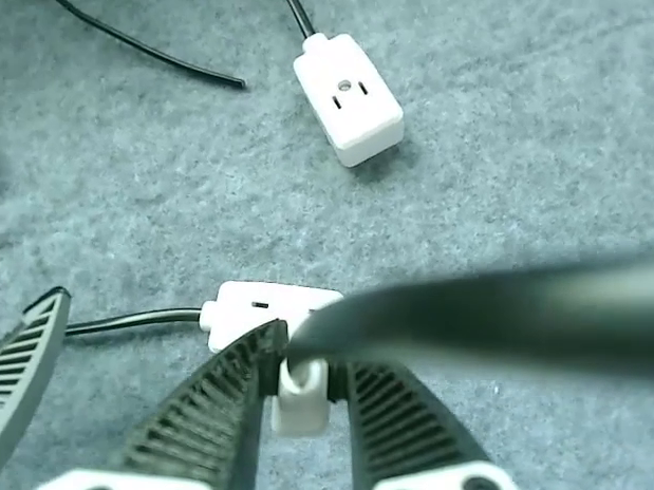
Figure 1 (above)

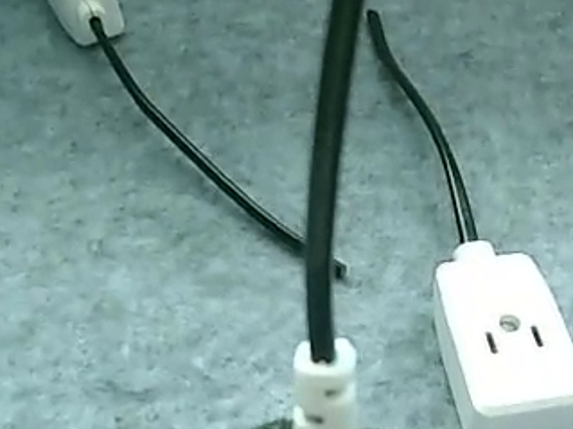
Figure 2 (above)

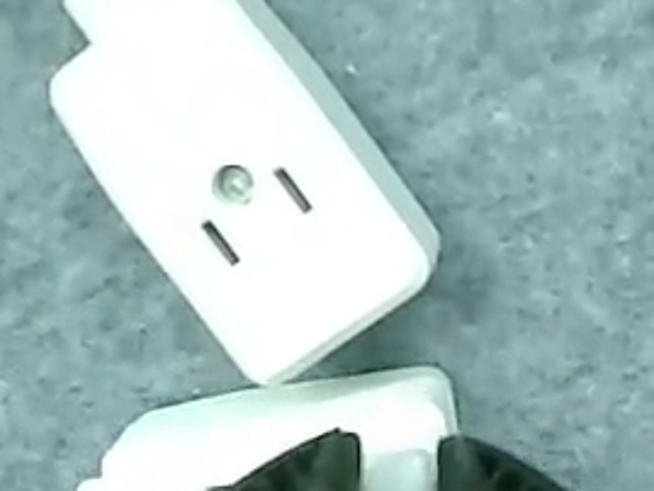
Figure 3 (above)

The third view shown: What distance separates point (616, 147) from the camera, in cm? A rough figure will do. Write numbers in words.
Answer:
Fifteen centimetres.
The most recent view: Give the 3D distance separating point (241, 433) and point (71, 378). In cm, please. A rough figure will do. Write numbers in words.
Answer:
Four centimetres.
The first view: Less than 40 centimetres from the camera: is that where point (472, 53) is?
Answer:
Yes.
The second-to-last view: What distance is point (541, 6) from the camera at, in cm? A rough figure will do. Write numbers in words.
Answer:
Thirty-two centimetres.
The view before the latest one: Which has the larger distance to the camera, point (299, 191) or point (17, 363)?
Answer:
Point (299, 191).
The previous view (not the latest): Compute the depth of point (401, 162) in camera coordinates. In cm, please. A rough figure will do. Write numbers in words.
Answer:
Twenty-six centimetres.
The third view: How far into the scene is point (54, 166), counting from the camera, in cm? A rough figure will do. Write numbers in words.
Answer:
Sixteen centimetres.
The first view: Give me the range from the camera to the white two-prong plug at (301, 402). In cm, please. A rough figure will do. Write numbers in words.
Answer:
Eleven centimetres.
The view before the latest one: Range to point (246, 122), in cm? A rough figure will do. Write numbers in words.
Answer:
Twenty-eight centimetres.
